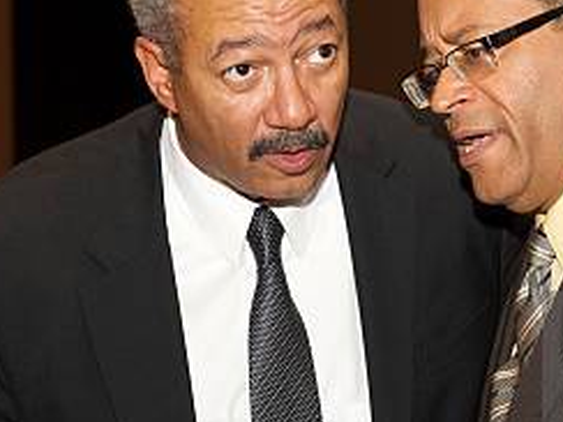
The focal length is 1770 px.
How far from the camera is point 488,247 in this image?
2045mm

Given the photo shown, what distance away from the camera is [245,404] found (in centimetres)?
190

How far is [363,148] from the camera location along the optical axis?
207 cm

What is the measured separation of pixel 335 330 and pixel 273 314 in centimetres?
9

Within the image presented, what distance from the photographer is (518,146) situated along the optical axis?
1755 mm

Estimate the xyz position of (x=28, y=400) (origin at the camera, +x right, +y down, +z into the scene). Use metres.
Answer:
(-0.26, 0.19, 1.84)

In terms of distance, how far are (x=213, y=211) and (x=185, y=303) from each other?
11 centimetres

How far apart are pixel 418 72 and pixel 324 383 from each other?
1.20 feet

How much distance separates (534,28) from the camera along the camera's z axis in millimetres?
1705

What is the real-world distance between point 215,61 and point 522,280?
390mm

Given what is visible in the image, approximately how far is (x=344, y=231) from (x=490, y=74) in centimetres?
36

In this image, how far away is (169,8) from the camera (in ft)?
6.24

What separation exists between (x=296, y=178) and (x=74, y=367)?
30cm

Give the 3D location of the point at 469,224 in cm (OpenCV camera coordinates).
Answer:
(22, 2, 204)

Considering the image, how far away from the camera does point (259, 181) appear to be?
6.12 ft

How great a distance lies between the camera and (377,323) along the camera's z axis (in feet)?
6.40

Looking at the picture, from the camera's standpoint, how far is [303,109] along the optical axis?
1.82m

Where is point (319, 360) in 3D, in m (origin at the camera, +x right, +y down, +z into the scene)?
(0.04, 0.16, 1.95)
